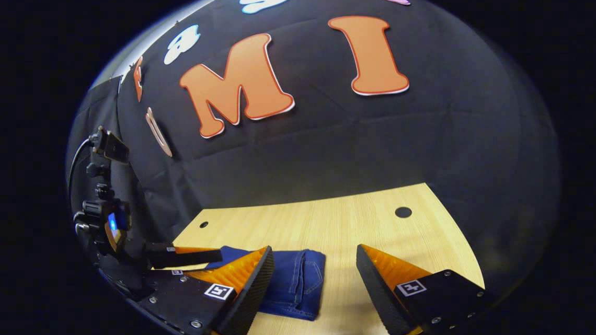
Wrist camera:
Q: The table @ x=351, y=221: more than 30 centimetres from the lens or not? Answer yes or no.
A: yes
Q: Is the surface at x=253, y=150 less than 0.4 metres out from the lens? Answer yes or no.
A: no
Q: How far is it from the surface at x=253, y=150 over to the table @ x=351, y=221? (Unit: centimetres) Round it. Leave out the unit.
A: 40
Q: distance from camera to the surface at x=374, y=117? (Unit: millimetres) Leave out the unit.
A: 416
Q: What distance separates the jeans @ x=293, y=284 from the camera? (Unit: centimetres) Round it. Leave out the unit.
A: 28
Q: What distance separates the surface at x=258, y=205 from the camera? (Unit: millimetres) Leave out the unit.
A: 708
